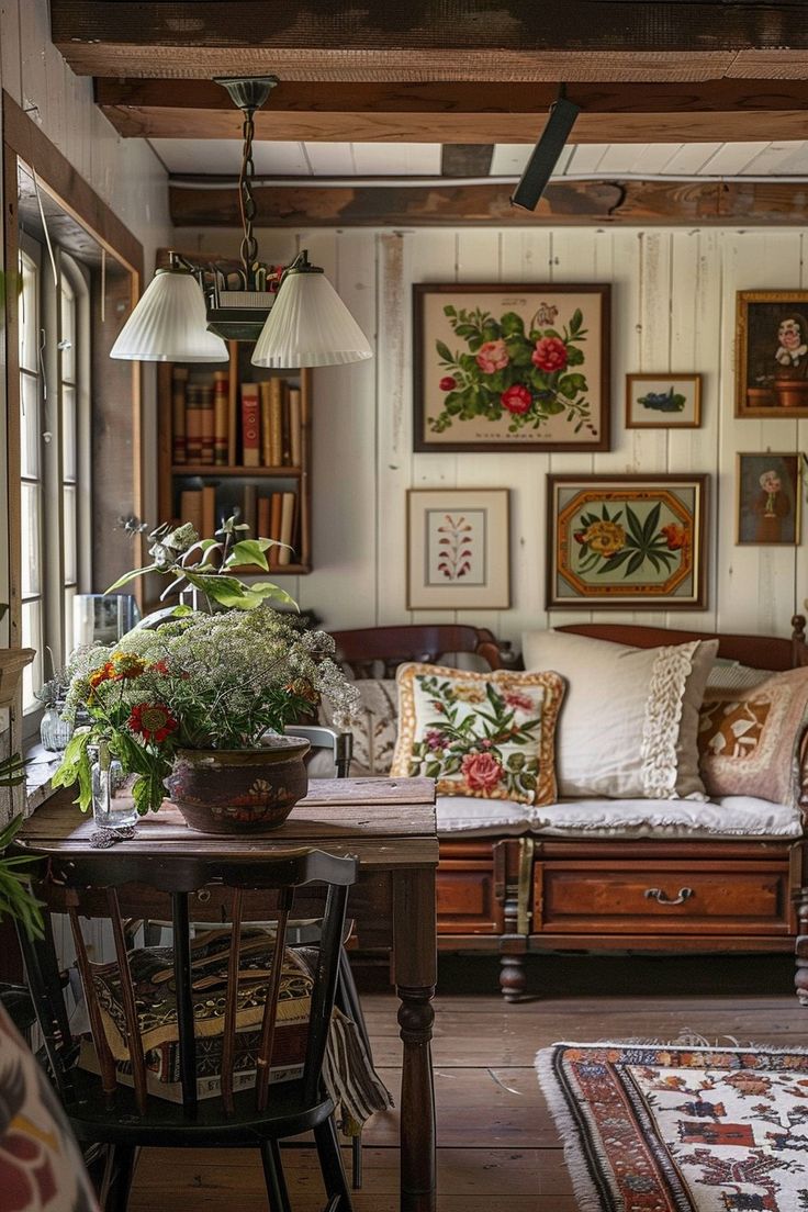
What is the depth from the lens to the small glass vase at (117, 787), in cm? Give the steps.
Edges: (104, 743), (113, 832)
Physical size across the view ≈ 17.5 cm
Size in pixels = √((113 - 104)² + (832 - 743)²) = 89 px
Focal length ≈ 1270 px
Distance from the camera = focal length · physical size / size in pixels = 1270 · 17.5 / 89 = 249.7 cm
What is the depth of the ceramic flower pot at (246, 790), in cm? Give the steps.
Edges: (171, 801), (308, 777)
Physical size across the view ≈ 27.2 cm
Size in pixels = √((308 - 171)² + (801 - 777)²) = 139 px
Distance from the camera = focal length · physical size / size in pixels = 1270 · 27.2 / 139 = 248.5 cm
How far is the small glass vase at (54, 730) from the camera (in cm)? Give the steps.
Edges: (56, 708), (56, 753)
Physical size across the view ≈ 10.5 cm
Size in pixels = 753 - 708 = 45 px
Distance from the camera = focal length · physical size / size in pixels = 1270 · 10.5 / 45 = 296.3 cm
